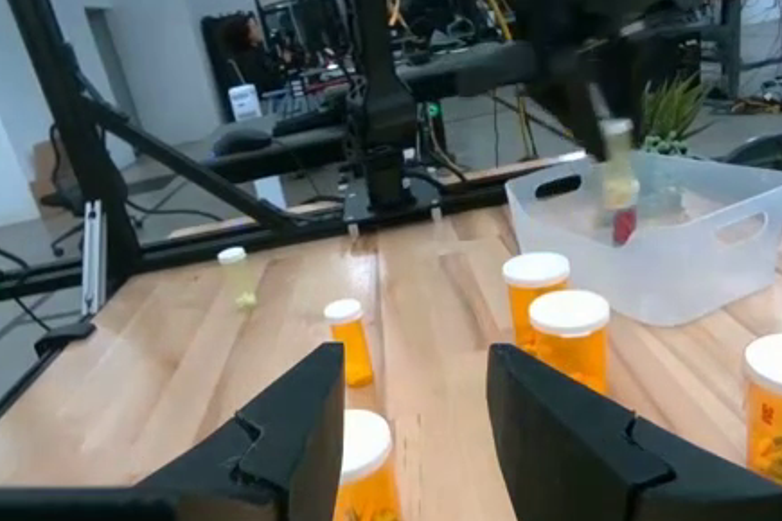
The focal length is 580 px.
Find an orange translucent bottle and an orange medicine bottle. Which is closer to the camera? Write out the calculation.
Orange translucent bottle: pixel (342, 313), depth ≈ 40.9 cm
Orange medicine bottle: pixel (570, 313), depth ≈ 33.8 cm
Depths: 33.8 < 40.9
Closer to the camera: orange medicine bottle
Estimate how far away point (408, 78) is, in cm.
72.2
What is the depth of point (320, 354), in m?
0.099
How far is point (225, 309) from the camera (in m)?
0.607
